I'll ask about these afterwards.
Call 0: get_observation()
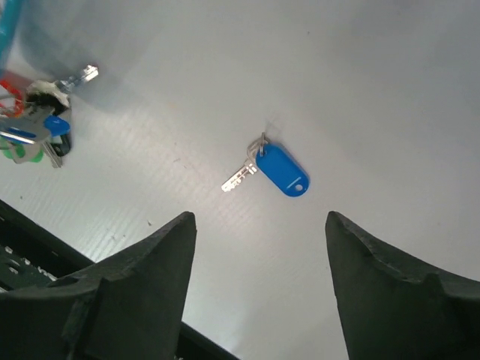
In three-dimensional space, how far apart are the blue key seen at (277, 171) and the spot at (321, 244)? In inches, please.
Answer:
approx. 3.0in
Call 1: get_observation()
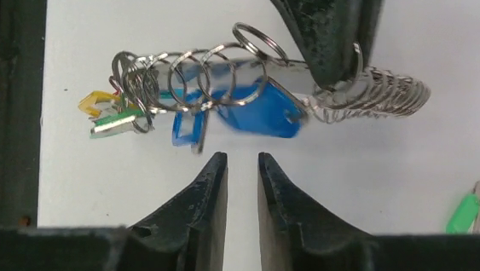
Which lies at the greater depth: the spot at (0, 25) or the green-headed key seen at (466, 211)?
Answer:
the green-headed key seen at (466, 211)
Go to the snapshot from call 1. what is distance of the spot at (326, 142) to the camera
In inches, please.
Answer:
approx. 11.9in
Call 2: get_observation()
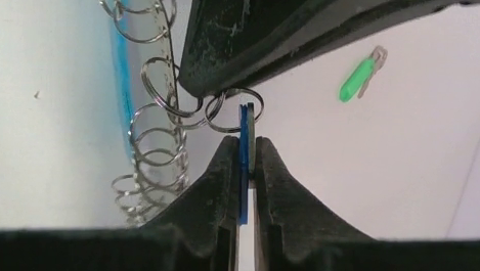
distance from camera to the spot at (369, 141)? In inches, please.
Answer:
approx. 18.4in
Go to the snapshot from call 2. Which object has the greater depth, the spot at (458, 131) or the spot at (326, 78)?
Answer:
the spot at (458, 131)
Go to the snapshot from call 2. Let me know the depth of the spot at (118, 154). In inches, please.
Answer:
approx. 11.3in
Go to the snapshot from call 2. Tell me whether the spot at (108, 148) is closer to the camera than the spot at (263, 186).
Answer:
no
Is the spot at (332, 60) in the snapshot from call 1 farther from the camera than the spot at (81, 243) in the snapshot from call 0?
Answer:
no
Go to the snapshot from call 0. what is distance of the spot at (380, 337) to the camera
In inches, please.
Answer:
approx. 3.2in
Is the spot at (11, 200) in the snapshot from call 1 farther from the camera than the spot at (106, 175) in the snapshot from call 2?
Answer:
no
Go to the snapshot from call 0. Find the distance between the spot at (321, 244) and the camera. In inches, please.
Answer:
approx. 10.3in
